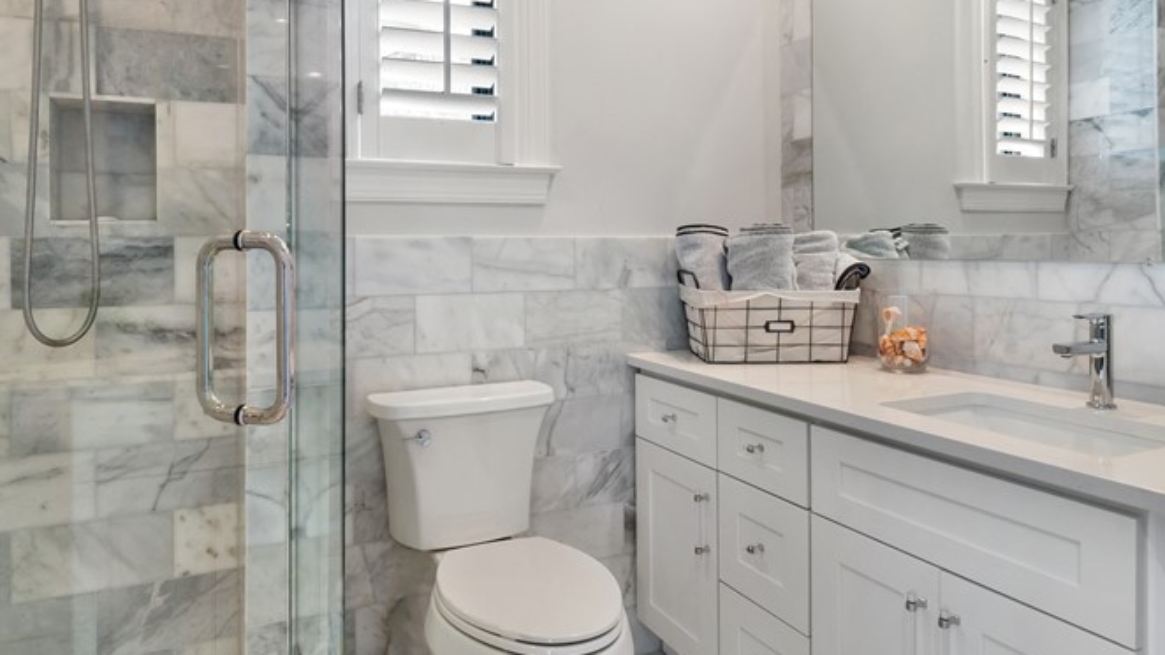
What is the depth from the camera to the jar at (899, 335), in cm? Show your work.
Edge pixels: (897, 305), (897, 371)
Real span across the line of sight ≈ 16.5 cm
Apparent span = 371 − 305 = 66 px
Focal length ≈ 730 px
Depth = focal length × real span / apparent span = 730 × 16.5 / 66 = 182.5 cm
